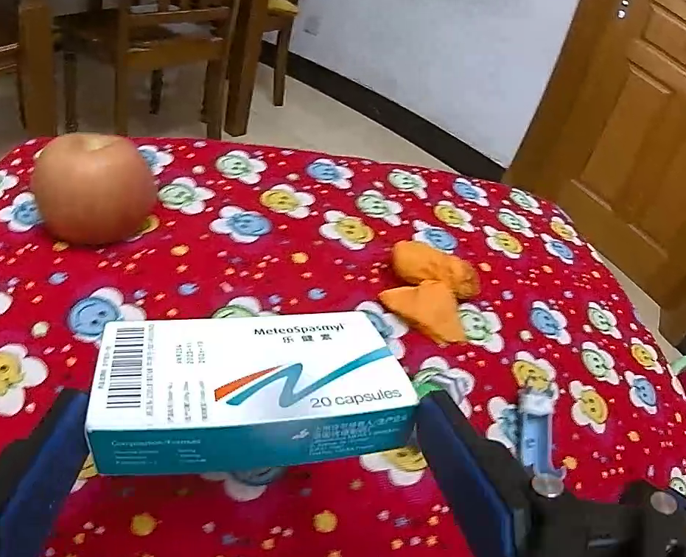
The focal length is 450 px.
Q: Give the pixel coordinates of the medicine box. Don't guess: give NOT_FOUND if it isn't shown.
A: (250, 395)
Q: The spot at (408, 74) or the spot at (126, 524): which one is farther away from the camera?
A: The spot at (408, 74).
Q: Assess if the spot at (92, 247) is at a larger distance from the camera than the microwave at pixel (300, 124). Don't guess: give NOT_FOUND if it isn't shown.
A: NOT_FOUND
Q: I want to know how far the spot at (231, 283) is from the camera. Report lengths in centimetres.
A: 24.9 cm.
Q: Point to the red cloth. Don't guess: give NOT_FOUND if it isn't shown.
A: (264, 556)
